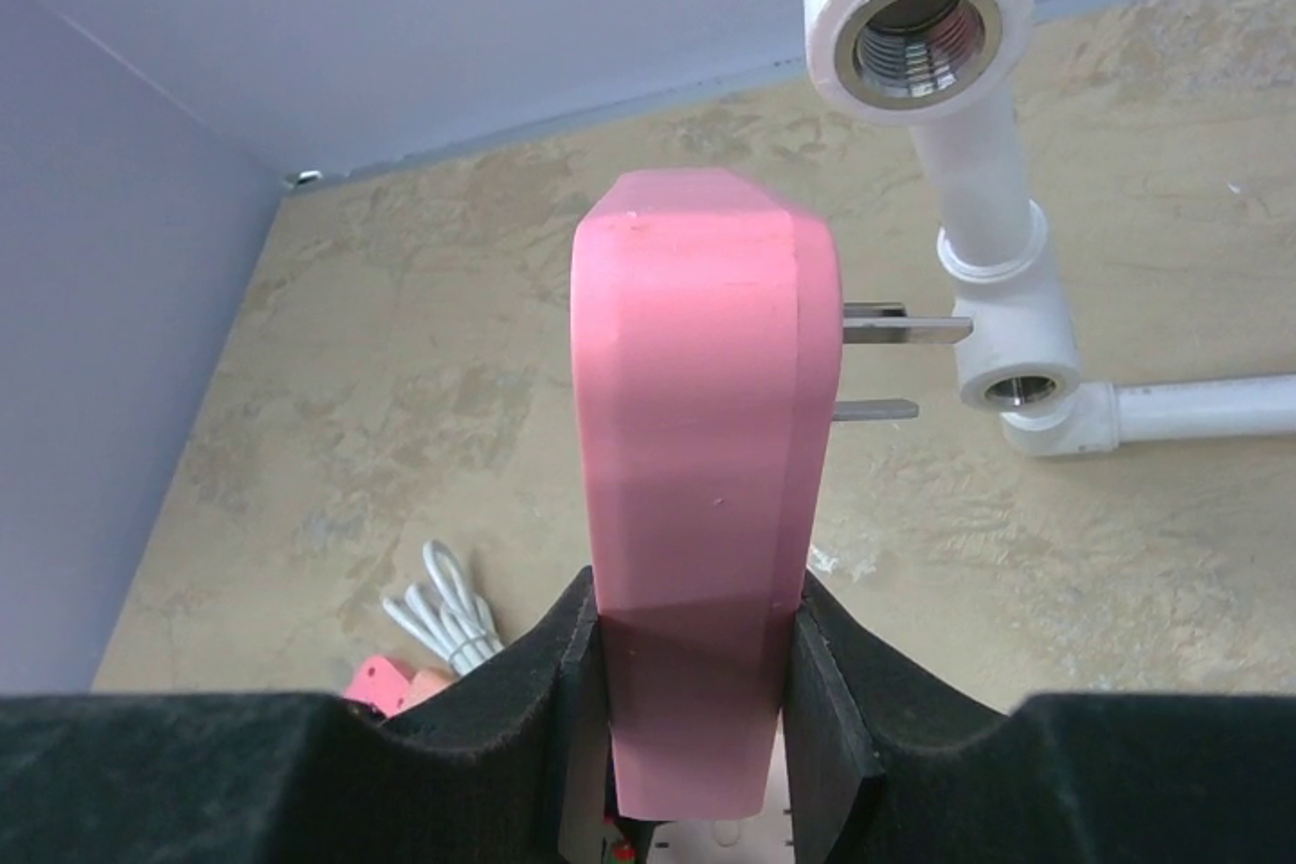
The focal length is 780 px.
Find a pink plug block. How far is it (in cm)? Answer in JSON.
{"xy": [704, 270], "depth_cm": 8.4}
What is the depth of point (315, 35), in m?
0.644
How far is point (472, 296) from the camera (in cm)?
61.6
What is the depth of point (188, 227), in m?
0.750
